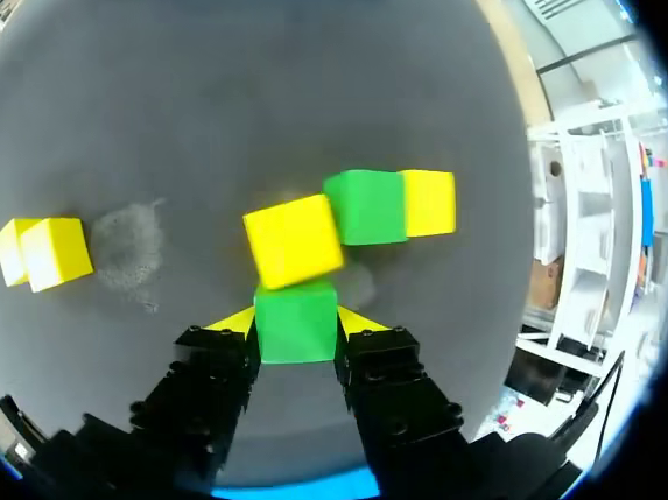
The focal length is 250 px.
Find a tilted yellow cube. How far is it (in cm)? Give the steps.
Location: (293, 241)
Opposite edges: (252, 253), (336, 230)
Apparent size = sqrt((336 - 252)^2 + (253 - 230)^2) = 87 px
True size: about 3.2 cm
Depth = focal length * true size / apparent size = 250 * 3.2 / 87 = 9.2 cm
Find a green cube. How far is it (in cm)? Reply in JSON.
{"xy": [296, 351], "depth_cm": 8.6}
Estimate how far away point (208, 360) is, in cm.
6.4
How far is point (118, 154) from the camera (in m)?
0.10
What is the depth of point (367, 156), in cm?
12.5
